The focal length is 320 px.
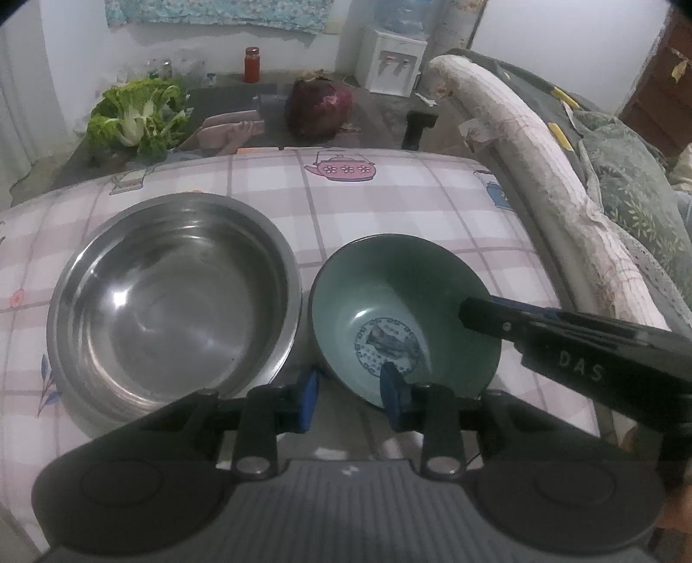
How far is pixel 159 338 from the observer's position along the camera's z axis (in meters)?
0.189

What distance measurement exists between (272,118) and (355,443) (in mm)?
463

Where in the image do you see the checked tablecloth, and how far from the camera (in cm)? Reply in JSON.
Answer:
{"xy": [389, 208], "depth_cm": 29.5}

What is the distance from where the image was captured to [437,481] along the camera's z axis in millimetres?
55

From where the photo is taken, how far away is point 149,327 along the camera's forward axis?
19.1cm

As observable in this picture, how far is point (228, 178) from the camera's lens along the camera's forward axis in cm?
28.3

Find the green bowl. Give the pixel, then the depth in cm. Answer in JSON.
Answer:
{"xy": [402, 321], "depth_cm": 22.2}

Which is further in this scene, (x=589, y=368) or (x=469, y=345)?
(x=469, y=345)

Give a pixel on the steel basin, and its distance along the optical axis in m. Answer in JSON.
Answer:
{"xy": [173, 303], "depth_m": 0.202}

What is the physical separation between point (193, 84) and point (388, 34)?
957 mm

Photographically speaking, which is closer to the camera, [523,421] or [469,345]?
[523,421]

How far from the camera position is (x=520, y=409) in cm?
7.9

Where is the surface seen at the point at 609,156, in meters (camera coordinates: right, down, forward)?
(0.389, -0.208, 0.330)

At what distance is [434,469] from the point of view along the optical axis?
2.26 inches

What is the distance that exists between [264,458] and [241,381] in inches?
4.53

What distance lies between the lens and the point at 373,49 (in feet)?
4.100

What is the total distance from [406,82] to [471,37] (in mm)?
475

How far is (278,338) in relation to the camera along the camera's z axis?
16.2 centimetres

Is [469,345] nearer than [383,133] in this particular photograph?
Yes

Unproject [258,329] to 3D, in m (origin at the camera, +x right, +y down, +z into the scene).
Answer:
(-0.056, 0.021, 0.195)
